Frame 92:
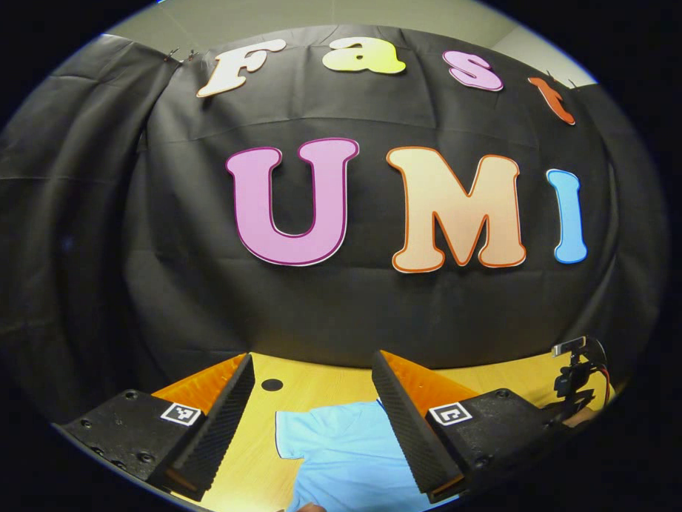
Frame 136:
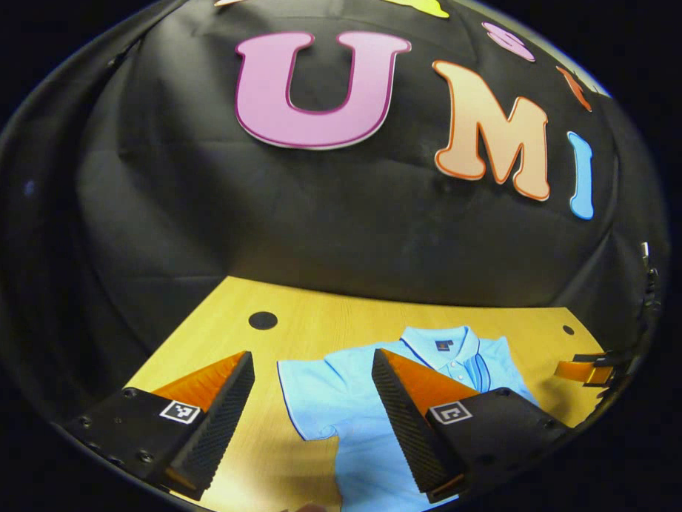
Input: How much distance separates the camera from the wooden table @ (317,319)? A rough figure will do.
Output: 426 mm
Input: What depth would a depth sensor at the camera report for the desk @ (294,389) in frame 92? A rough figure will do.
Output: 467 mm
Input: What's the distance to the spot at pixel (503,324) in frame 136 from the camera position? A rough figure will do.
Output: 476 mm
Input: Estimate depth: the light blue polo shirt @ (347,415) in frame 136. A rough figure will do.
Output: 235 mm
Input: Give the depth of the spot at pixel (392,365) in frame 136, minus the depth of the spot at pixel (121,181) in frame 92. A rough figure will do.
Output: -339 mm
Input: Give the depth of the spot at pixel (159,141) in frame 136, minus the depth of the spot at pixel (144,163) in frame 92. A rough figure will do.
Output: -190 mm
